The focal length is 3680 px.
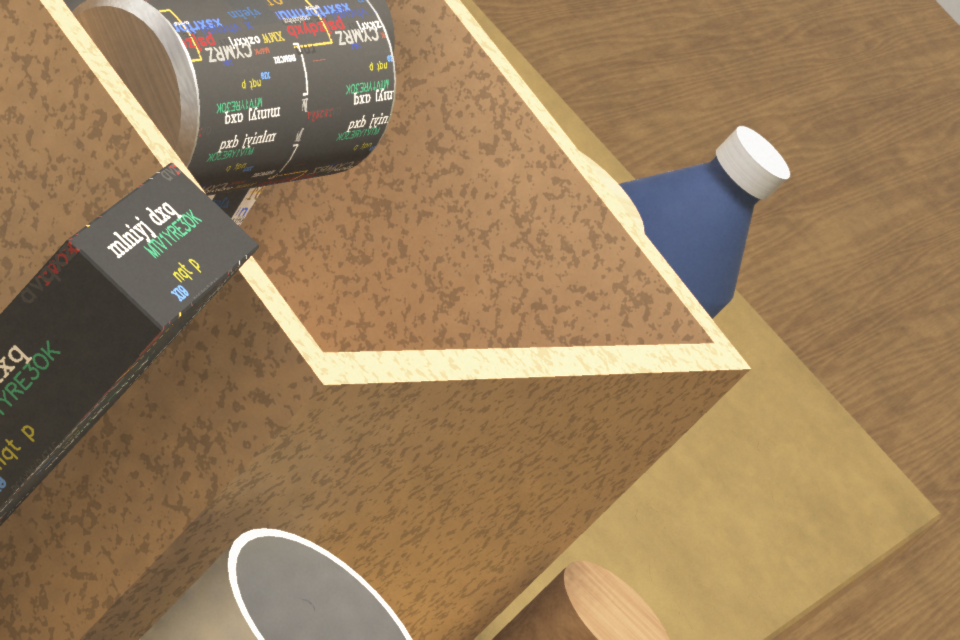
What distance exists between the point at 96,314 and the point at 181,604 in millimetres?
129

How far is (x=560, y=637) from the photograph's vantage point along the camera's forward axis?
143.6 centimetres

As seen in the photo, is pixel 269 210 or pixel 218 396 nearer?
pixel 218 396

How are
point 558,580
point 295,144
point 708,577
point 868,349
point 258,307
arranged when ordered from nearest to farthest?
1. point 258,307
2. point 295,144
3. point 558,580
4. point 708,577
5. point 868,349

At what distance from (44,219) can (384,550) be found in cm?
19.3

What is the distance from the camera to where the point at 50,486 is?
1.202 m

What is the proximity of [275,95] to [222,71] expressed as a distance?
1.04 inches

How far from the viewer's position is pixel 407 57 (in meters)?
1.469

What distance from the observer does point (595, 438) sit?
135.8 centimetres

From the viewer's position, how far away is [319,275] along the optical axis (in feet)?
4.891

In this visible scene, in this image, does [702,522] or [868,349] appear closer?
[702,522]

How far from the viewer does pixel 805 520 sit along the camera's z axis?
1.806 meters

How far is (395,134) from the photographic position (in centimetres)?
147.2

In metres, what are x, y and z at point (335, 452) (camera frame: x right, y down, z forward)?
(-0.047, 0.043, 1.203)

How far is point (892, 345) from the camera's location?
4.579 meters

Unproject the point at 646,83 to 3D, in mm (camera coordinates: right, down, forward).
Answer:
(210, -298, 4638)

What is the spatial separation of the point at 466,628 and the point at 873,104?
3.856m
